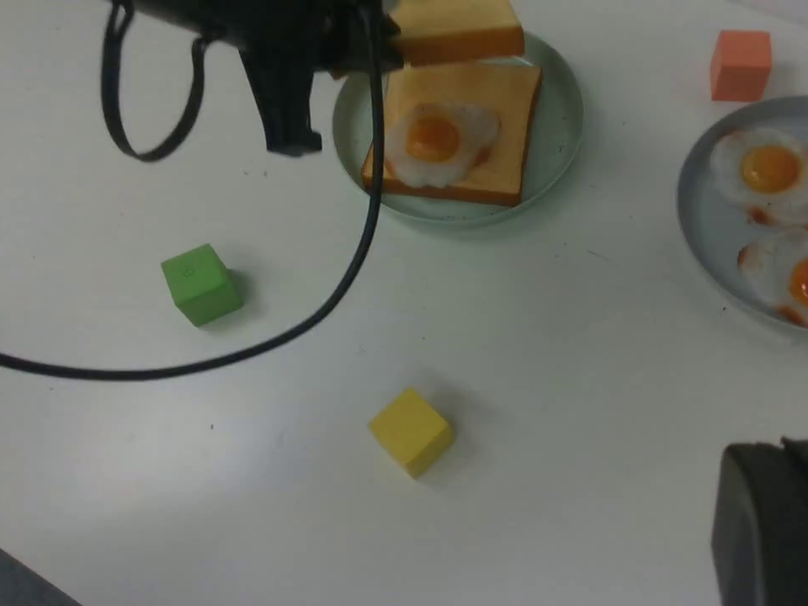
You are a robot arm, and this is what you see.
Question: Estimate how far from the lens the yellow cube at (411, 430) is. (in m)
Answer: 0.445

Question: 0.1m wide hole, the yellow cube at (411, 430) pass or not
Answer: yes

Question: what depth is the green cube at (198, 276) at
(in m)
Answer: 0.496

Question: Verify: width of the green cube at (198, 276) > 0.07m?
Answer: no

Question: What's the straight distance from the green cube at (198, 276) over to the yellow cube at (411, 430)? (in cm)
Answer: 17.7

